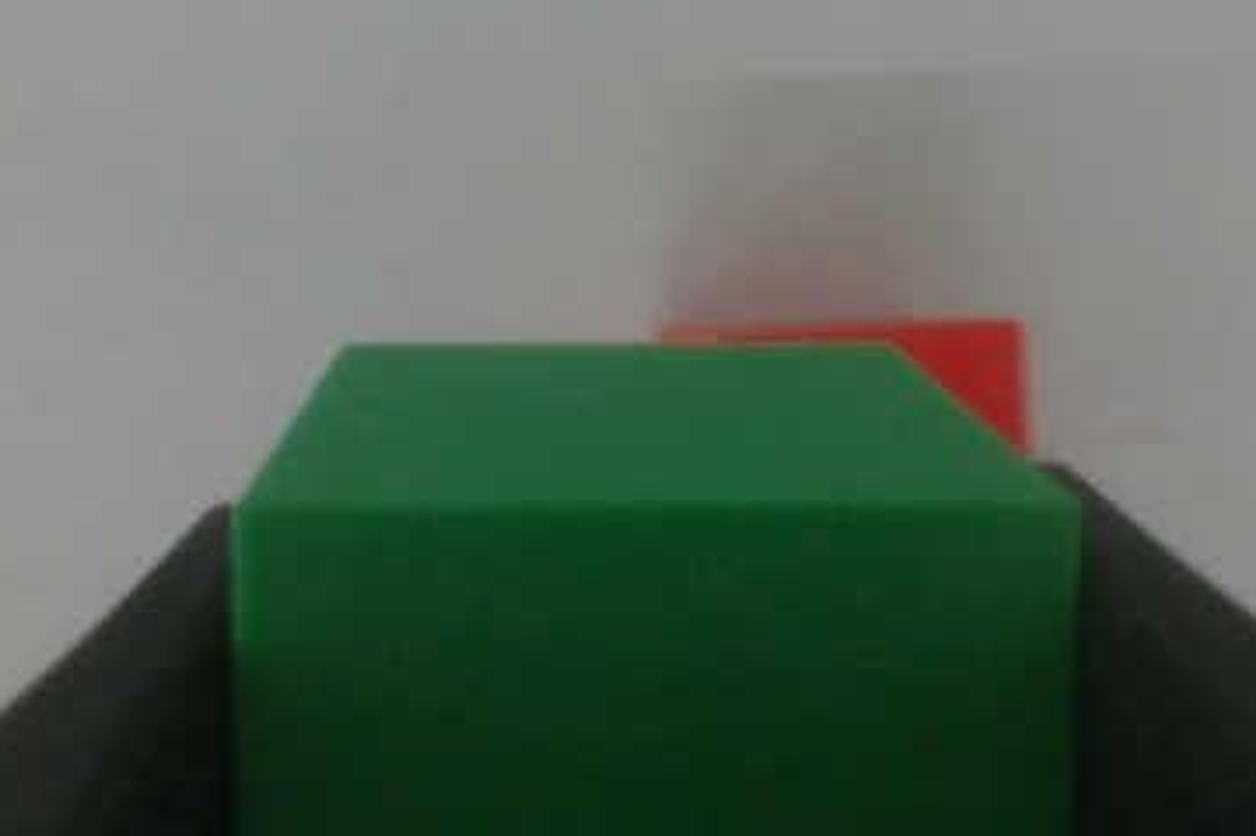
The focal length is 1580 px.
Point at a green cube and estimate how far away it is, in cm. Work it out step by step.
Position in the image: (655, 585)
Edges: (236, 591), (1075, 591)
Apparent size = 1075 - 236 = 839 px
Real size ≈ 5.3 cm
Depth = focal length · real size / apparent size = 1580 · 5.3 / 839 = 10.0 cm
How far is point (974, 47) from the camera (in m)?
0.300
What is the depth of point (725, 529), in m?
0.105
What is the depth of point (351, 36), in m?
0.285
